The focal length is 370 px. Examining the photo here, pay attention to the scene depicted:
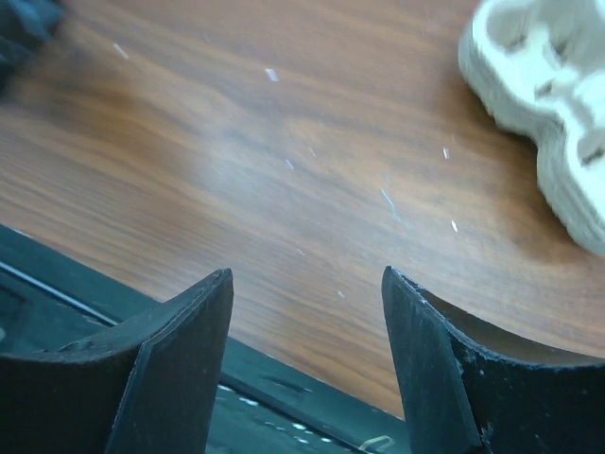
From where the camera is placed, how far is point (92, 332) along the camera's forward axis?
1.029 ft

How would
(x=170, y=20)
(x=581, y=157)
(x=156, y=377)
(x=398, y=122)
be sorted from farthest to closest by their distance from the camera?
(x=170, y=20), (x=398, y=122), (x=581, y=157), (x=156, y=377)

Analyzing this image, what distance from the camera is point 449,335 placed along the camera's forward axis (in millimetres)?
84

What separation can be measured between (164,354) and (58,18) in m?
0.432

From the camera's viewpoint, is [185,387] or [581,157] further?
[581,157]

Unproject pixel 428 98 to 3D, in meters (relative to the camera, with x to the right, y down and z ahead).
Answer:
(0.107, -0.121, 0.333)

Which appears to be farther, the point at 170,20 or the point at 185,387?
the point at 170,20

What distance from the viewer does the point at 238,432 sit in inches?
11.57

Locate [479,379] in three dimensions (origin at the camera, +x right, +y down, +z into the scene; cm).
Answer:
(3.1, 2.7, 6.7)

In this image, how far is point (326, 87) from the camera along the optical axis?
340mm

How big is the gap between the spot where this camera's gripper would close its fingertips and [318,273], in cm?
16.5

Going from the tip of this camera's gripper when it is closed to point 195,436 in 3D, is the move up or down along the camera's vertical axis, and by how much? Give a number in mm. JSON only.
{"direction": "down", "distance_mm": 39}

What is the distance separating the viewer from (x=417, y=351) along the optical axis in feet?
0.343

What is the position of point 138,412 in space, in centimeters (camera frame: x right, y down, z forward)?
(-3.3, 3.4, 7.0)

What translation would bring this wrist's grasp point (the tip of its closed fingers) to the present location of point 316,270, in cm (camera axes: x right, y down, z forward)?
(0.7, 1.3, 16.4)

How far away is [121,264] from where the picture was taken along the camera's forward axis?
0.324 m

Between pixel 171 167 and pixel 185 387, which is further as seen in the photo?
pixel 171 167

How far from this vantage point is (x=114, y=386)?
62mm

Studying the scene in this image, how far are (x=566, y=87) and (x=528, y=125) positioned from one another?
4.9 centimetres

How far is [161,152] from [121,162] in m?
0.038

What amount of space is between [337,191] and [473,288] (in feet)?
0.453

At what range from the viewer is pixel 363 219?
31.9cm

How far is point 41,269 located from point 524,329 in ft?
1.368

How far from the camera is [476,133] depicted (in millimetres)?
325

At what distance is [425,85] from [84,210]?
1.081 ft

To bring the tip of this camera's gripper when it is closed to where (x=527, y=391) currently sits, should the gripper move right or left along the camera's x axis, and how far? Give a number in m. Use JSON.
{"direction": "right", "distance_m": 0.032}

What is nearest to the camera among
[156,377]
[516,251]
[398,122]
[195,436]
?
[156,377]
